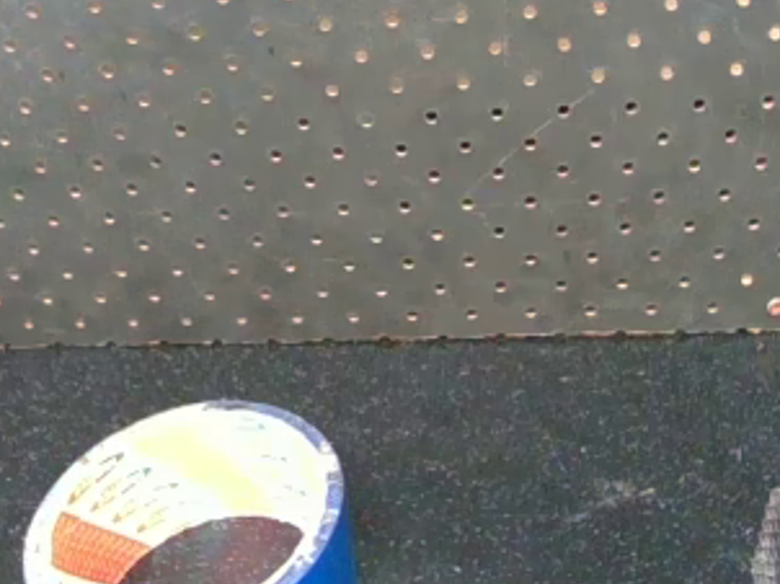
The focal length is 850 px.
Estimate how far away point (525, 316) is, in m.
0.367
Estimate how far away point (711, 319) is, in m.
0.358
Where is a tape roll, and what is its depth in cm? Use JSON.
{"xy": [187, 541], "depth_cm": 28.9}
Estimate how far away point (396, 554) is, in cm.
28.0
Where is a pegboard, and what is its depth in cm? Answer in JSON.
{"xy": [595, 55], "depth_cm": 31.2}
